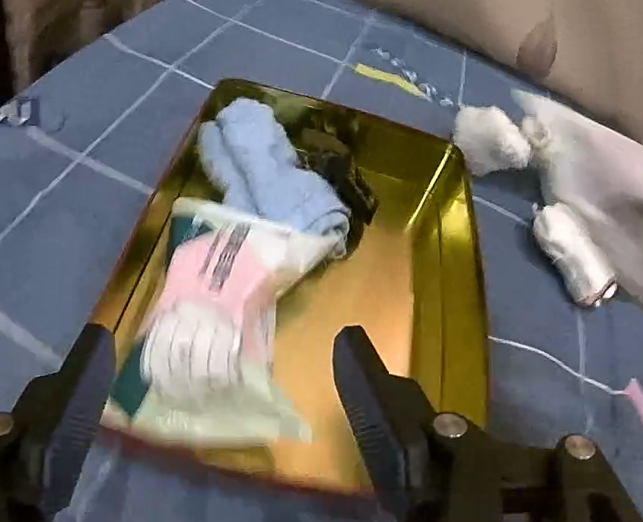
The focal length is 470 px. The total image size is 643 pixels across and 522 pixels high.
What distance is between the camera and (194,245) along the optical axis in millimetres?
216

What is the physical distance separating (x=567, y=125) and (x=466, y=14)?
0.754 feet

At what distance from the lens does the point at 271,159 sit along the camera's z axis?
0.881ft

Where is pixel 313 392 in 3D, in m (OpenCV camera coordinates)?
(-0.002, 0.067, 0.233)

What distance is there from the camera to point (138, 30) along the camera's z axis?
36.6cm

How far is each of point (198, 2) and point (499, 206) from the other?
364 mm

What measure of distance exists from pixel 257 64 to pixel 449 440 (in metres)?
0.388

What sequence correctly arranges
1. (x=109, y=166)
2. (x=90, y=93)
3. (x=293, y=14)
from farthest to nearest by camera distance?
1. (x=293, y=14)
2. (x=90, y=93)
3. (x=109, y=166)

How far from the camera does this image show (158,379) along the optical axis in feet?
0.597

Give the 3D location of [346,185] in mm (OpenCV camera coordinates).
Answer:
(15, -44, 275)

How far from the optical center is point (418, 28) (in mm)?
527

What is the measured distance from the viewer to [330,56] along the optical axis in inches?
17.29

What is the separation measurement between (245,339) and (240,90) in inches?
7.02

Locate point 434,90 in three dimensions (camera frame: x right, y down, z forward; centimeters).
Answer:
(12.2, -17.1, 45.2)

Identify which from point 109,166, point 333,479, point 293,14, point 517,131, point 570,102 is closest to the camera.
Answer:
point 333,479

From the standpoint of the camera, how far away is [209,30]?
15.97 inches

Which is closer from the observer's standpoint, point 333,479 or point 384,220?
point 333,479

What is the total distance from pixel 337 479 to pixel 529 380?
13.8 cm

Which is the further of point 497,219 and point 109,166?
point 497,219

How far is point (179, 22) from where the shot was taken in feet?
1.299

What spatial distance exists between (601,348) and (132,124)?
1.268ft

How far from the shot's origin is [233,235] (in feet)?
0.720

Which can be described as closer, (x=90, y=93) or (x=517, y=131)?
(x=90, y=93)
